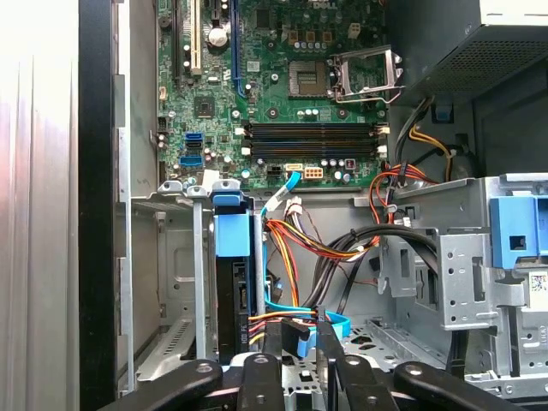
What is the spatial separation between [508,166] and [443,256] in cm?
20.0

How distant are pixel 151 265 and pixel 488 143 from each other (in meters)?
0.387

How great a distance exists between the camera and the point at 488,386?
0.704 ft

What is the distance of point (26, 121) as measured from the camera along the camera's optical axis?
1.210 ft

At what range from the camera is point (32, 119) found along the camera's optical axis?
370 mm

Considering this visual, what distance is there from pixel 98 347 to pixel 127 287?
3.6 centimetres

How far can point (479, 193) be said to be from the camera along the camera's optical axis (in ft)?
0.764

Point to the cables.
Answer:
[286, 258]

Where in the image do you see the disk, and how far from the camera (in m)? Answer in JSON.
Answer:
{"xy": [232, 300], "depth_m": 0.219}

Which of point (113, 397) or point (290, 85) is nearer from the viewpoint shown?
point (113, 397)

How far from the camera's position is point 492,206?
0.222 metres

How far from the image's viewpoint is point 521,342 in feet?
0.731

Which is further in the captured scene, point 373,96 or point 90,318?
point 373,96

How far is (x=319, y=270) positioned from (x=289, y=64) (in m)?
0.227

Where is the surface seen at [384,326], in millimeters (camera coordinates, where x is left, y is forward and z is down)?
(-123, 374, 130)

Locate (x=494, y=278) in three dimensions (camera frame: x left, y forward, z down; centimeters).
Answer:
(-14.7, 22.4, 4.6)

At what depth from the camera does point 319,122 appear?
0.373 metres

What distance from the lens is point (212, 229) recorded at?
0.738 feet

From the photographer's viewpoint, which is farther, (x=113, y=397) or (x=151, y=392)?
(x=113, y=397)
